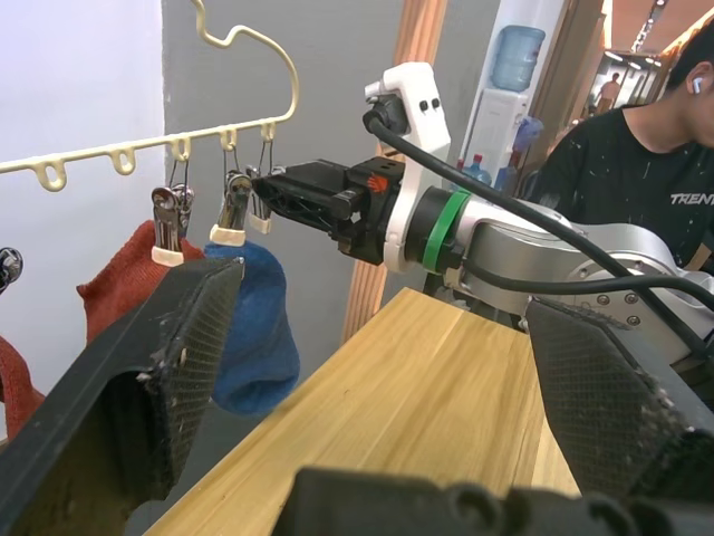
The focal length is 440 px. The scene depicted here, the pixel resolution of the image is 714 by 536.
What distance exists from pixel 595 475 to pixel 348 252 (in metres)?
0.210

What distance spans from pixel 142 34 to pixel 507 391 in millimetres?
800

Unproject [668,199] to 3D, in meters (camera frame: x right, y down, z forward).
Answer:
(0.648, -0.146, 0.899)

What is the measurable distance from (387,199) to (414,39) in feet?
0.931

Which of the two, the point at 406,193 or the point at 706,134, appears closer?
the point at 406,193

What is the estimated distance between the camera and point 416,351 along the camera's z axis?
58.6 centimetres

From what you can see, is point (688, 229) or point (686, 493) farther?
point (688, 229)

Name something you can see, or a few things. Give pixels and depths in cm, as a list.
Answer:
- black shirt (636, 169): 89.5 cm

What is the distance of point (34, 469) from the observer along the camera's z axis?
5.3cm

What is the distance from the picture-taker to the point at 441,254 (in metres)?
0.252

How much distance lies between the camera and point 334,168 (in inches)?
10.92

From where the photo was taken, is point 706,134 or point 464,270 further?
point 706,134

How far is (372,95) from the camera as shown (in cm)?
23.3

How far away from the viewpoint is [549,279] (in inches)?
9.07

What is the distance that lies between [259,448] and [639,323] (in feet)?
1.072

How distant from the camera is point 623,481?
0.227ft

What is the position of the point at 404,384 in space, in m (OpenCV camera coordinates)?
(0.058, 0.138, 0.529)

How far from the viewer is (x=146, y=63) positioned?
76.4 centimetres
